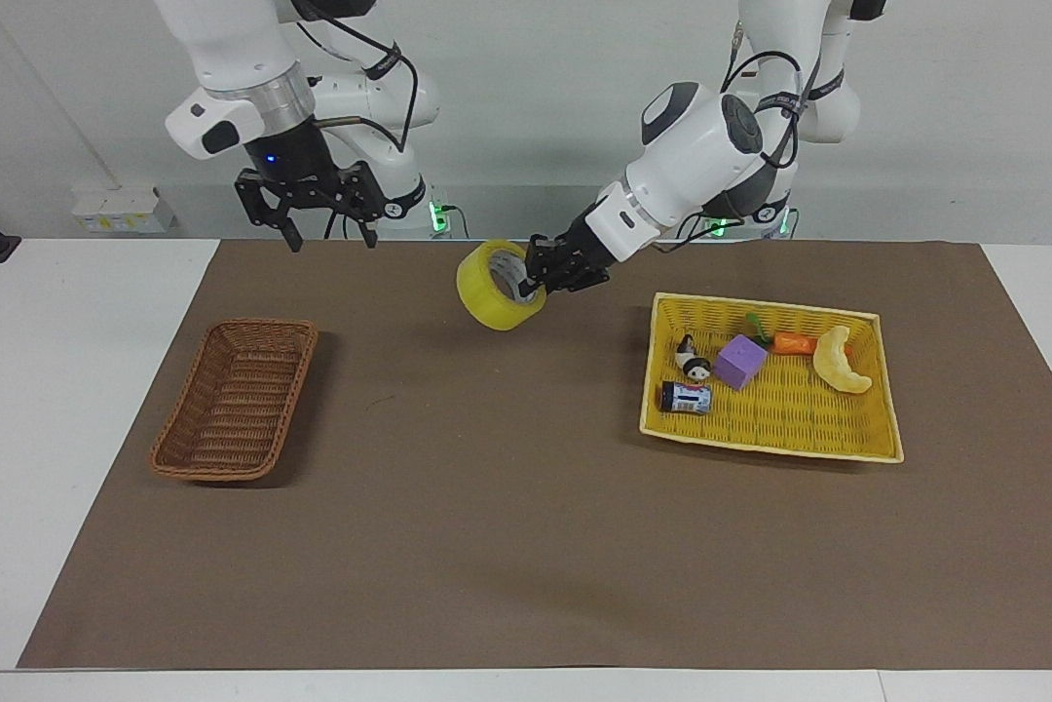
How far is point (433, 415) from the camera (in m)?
0.998
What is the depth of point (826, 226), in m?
2.064
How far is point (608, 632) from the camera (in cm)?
79.3
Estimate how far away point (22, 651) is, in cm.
78.1
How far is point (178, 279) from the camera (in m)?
1.169
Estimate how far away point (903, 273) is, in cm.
120.3
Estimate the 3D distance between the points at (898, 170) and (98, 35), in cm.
227.0
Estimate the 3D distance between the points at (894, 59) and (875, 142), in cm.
26.5
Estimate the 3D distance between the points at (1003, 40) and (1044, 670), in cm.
153.2
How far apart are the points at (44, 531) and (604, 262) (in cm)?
90.5
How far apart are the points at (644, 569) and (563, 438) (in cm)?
24.0
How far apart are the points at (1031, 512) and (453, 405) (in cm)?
92.4
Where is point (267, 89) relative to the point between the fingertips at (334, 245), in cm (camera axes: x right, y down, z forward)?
1.3, -10.4, -18.5
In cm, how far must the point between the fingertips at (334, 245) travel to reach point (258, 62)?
23.2
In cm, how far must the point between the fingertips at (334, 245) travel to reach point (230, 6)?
27.8
